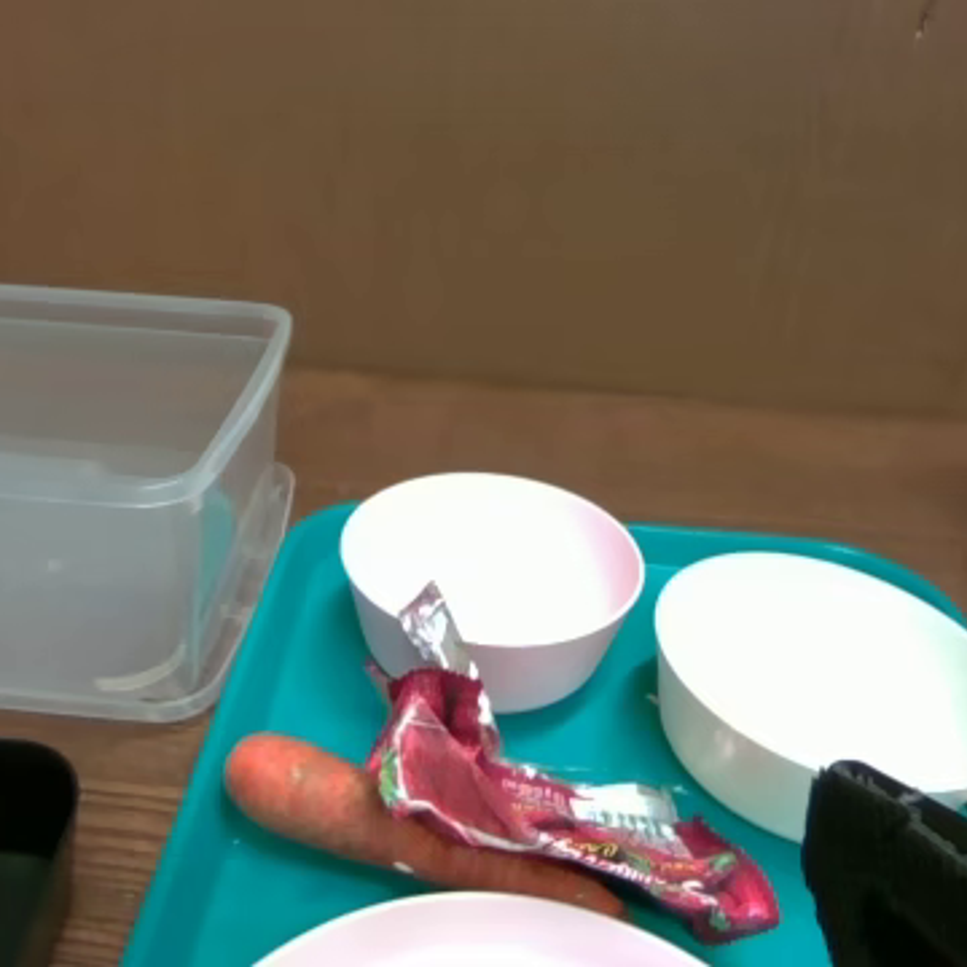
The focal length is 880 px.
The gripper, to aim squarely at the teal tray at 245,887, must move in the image down.
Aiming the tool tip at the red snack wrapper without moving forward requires 66 millimeters right and 137 millimeters down.
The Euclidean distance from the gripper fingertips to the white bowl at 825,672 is 309 millimeters.
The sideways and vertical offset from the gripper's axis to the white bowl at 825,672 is 173 millimeters right and 148 millimeters down.
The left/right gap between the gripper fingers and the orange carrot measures 29 millimeters left.
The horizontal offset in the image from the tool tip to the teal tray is 45 millimeters left.
